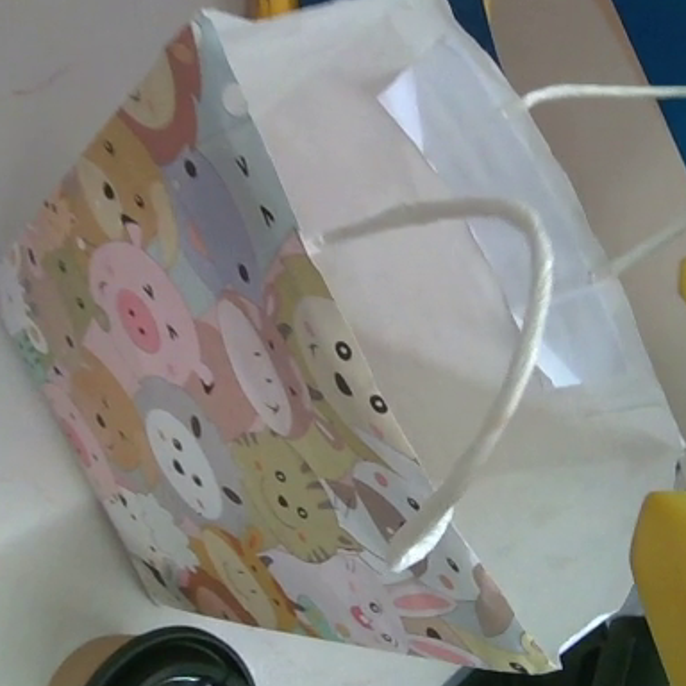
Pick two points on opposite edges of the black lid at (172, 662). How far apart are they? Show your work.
Real span ~ 6.1 cm
Edge pixels: (104, 662), (243, 662)
Apparent span = 243 - 104 = 139 px
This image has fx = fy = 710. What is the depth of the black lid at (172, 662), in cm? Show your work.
Distance = focal length * real span / apparent span = 710 * 6.1 / 139 = 31.2 cm
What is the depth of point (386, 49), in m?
0.271
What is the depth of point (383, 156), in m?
0.293
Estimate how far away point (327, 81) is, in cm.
28.2
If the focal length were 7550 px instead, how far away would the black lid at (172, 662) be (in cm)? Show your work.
Distance = focal length * real span / apparent span = 7550 * 6.1 / 139 = 331.3 cm
